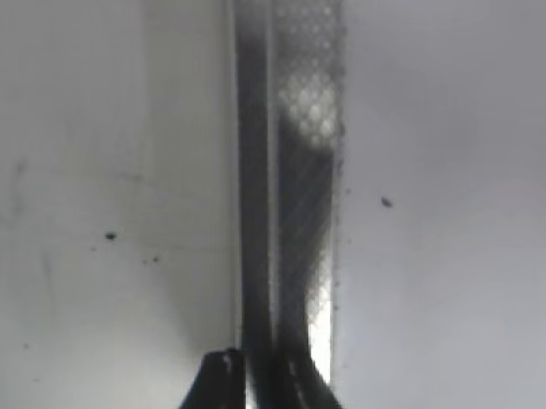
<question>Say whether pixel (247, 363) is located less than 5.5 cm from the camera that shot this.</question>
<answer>No</answer>
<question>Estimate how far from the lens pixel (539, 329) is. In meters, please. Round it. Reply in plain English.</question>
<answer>The estimated depth of pixel (539, 329) from the camera is 0.13 m.</answer>
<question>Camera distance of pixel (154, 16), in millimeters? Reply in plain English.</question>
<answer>Seen from the camera, pixel (154, 16) lies at a depth of 105 mm.</answer>
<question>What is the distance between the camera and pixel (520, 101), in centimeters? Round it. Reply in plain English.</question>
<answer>Pixel (520, 101) is at a depth of 12 cm.</answer>
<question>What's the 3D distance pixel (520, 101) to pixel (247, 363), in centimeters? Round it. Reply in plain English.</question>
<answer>Measured point to point, pixel (520, 101) and pixel (247, 363) are 7 cm apart.</answer>
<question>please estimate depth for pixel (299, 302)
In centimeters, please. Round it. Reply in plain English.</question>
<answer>The distance from the camera to pixel (299, 302) is 12 cm.</answer>
